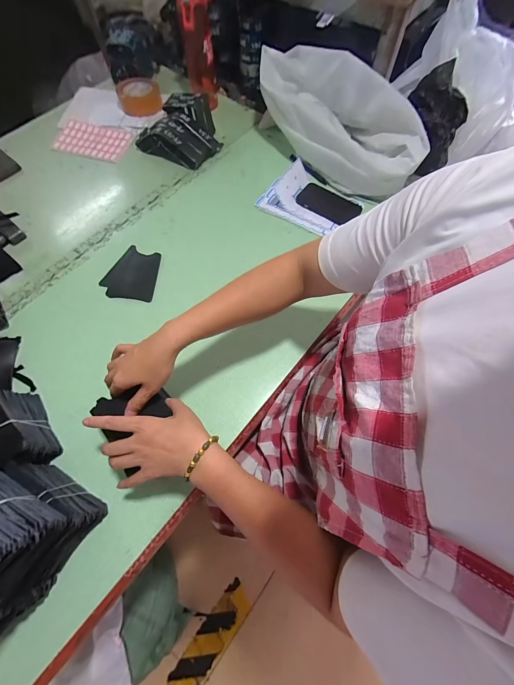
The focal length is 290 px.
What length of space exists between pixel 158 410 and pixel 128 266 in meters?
0.367

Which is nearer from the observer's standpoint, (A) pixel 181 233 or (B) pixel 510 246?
(B) pixel 510 246

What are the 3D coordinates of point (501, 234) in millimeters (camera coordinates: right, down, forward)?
(173, -76, 204)

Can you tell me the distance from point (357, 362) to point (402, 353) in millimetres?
47

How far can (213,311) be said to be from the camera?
0.376m

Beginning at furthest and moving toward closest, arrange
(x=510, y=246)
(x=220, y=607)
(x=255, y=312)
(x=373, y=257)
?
(x=220, y=607) → (x=255, y=312) → (x=373, y=257) → (x=510, y=246)

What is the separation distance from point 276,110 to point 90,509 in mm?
891

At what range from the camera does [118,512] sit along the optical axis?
1.453ft

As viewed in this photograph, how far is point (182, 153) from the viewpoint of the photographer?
73.1 cm

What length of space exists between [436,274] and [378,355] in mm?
79

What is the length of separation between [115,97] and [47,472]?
1.000 m

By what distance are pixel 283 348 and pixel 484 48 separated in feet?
2.559

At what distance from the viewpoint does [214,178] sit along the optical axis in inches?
29.87

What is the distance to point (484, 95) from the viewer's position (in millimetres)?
608

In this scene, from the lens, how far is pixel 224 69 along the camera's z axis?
2.918 feet

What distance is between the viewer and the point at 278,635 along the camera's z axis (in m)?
0.963

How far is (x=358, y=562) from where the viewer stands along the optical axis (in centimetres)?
27.7

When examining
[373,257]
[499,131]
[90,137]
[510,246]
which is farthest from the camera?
[90,137]

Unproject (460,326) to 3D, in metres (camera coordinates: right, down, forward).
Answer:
(0.144, -0.012, 0.204)

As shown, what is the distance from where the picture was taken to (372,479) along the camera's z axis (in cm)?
22.9

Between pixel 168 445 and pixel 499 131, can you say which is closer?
pixel 168 445

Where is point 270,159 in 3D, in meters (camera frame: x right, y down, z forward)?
(0.036, -0.499, 0.784)

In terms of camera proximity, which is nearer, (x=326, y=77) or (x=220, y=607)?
(x=326, y=77)
